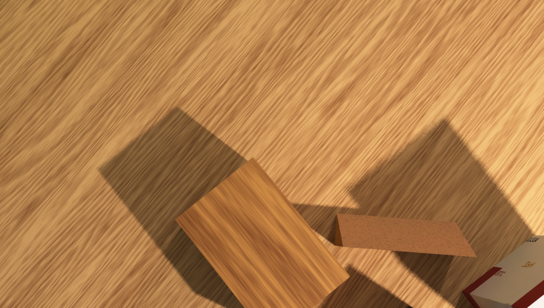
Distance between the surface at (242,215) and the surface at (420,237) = 0.153 m
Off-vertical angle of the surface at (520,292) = 0°
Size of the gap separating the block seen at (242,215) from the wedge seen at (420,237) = 0.011 m
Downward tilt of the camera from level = 83°
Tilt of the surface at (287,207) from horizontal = 0°
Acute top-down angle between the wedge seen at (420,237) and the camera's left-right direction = 4°
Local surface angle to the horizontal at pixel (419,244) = 65°
